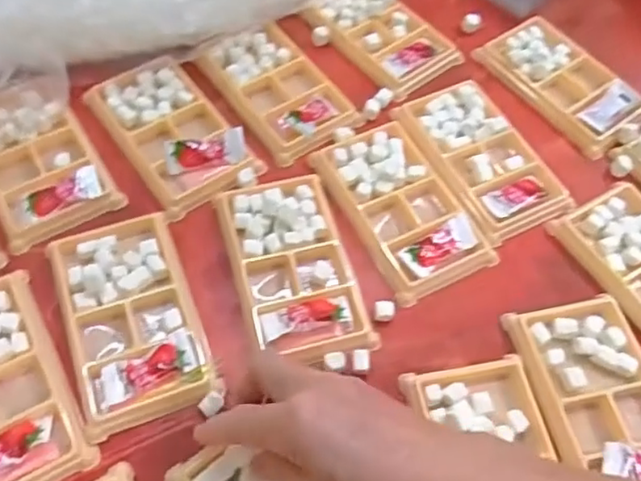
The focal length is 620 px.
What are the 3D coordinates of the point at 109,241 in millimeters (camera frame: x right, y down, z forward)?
(-142, 1, 414)

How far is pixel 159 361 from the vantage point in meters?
0.370

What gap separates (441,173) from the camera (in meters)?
0.456

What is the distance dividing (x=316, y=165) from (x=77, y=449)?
24.7 centimetres

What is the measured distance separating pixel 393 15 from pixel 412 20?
0.017 meters

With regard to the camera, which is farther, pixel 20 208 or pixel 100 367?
pixel 20 208

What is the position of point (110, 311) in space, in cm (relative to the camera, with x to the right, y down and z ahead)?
(-13.4, 4.5, 39.4)

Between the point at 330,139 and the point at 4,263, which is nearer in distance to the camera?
the point at 4,263

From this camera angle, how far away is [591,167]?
48.4 centimetres

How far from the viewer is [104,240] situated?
1.355 ft

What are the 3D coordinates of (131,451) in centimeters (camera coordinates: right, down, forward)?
(-10.8, 12.1, 35.4)

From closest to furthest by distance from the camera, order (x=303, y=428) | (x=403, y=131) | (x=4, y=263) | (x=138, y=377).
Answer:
(x=303, y=428) < (x=138, y=377) < (x=4, y=263) < (x=403, y=131)

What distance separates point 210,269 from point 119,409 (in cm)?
10.9

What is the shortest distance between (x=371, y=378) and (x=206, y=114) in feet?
0.800

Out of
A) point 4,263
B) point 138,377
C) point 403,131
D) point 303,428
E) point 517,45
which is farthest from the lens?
point 517,45

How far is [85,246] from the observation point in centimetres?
40.8

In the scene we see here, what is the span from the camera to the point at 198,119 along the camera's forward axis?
0.484m

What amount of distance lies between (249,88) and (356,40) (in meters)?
0.107

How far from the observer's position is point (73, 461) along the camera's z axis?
345mm

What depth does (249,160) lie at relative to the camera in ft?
1.498

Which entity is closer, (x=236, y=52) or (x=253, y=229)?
(x=253, y=229)

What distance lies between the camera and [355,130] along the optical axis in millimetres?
482

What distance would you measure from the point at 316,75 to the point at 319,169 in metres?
0.094
